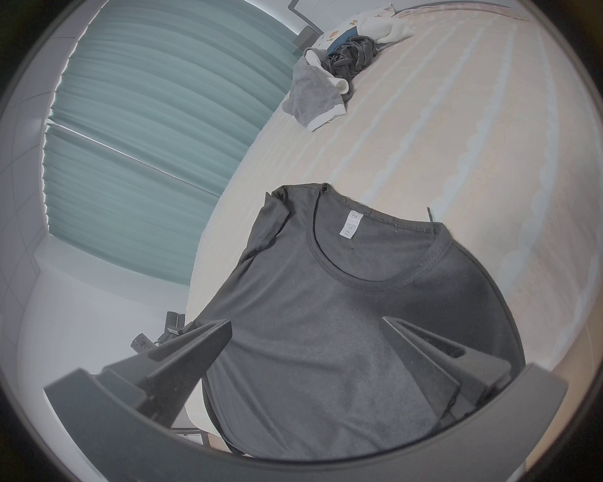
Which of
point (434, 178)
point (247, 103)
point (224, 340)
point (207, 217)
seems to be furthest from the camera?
point (207, 217)

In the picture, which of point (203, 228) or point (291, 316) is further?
point (203, 228)

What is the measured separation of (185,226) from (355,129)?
1.979 m

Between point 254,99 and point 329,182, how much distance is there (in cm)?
148.3

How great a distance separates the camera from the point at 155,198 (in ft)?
4.203

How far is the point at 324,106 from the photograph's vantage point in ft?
0.953

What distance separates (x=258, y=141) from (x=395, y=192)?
97.7cm

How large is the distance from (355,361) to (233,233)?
0.508 metres

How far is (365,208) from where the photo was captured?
0.561ft

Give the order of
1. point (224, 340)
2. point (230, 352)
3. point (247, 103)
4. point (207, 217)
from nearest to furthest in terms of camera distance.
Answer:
point (224, 340)
point (230, 352)
point (247, 103)
point (207, 217)

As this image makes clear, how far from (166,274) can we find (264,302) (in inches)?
99.30

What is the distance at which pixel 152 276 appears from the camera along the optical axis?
71.32 inches

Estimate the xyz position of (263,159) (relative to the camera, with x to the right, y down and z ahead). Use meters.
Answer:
(-0.150, -0.318, 0.593)

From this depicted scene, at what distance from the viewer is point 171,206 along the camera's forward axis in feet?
4.622

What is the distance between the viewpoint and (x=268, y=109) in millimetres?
1192

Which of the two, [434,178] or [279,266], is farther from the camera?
[279,266]

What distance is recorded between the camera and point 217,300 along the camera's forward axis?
1.297ft

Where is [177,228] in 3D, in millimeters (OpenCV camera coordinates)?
(-1415, -137, 1594)

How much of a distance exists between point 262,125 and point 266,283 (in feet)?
4.968

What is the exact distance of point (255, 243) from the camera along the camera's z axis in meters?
0.342

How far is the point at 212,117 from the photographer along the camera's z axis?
3.506 feet

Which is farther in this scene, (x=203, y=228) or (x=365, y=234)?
(x=203, y=228)

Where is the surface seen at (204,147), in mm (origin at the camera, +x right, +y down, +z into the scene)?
(-865, -829, 1201)
